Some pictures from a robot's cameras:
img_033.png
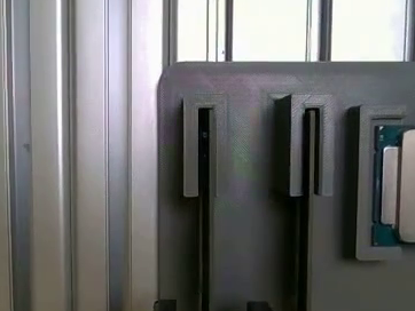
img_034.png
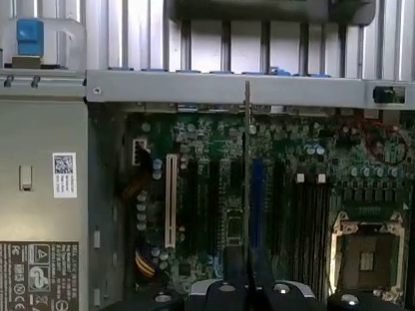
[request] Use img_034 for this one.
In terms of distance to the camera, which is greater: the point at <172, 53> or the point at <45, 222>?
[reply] the point at <172, 53>
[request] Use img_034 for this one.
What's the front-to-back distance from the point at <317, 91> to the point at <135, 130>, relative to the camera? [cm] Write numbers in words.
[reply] fourteen centimetres
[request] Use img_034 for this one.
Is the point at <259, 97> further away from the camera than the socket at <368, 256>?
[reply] no
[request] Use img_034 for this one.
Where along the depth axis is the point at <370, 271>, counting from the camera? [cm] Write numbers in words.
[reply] forty centimetres
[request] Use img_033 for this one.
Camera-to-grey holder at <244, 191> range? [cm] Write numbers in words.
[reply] eighteen centimetres
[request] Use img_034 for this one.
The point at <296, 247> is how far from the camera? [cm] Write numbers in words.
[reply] thirty-nine centimetres
